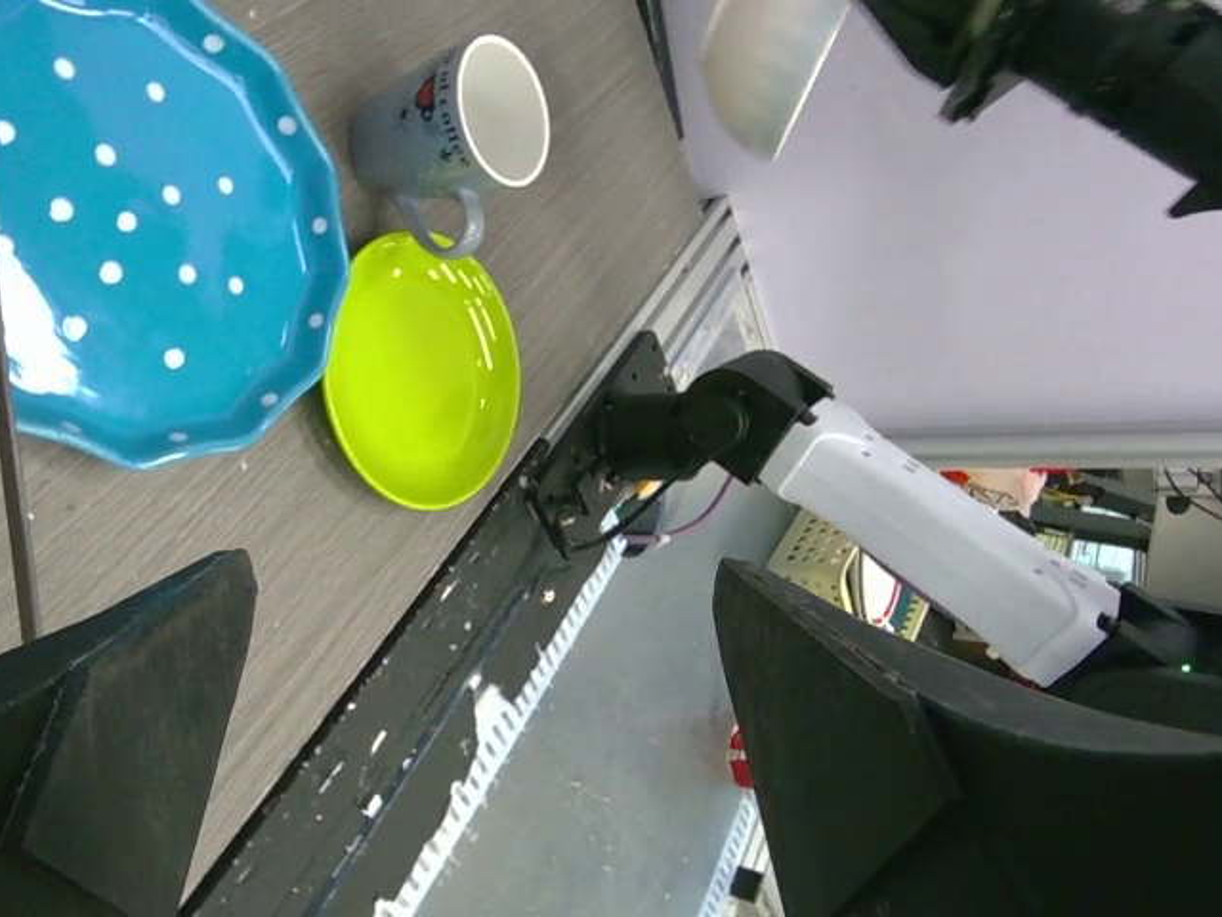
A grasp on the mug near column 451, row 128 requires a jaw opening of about 9.3 centimetres.
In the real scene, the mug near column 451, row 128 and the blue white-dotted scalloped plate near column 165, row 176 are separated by 12.6 centimetres, point to point.
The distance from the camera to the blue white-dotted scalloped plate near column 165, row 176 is 34.5 centimetres.
